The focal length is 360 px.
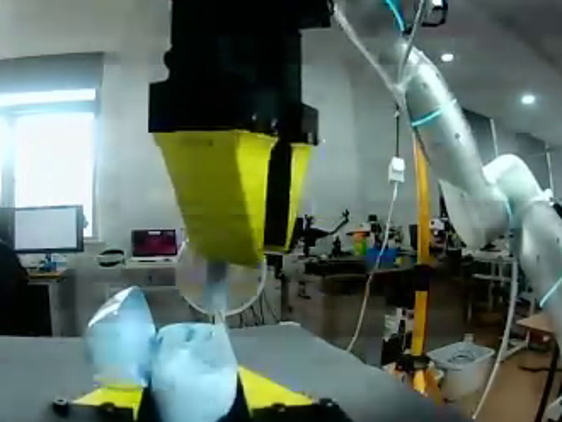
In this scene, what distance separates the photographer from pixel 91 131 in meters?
2.594

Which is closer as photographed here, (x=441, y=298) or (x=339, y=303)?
(x=339, y=303)

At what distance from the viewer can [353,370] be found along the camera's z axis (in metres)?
0.477

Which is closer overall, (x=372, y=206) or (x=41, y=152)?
(x=41, y=152)

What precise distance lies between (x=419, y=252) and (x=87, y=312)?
2347mm

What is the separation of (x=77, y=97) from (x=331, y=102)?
2.275 metres

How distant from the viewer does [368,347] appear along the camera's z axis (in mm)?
1696

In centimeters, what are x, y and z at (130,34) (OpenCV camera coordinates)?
(-110.2, -142.8, 241.2)

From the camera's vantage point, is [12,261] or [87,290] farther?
[87,290]

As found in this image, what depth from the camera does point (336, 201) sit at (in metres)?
3.250

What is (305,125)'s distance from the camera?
0.111m

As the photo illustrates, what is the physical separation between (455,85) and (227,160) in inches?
172.79

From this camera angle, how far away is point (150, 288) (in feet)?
7.187

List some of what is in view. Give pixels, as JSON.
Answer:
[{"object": "small pale earbud", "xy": [218, 281]}]

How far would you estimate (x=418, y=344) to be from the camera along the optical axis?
0.982 m

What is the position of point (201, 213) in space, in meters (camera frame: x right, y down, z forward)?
(-0.020, 0.001, 0.088)

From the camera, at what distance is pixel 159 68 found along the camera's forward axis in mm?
2759

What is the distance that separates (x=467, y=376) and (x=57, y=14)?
10.978 ft
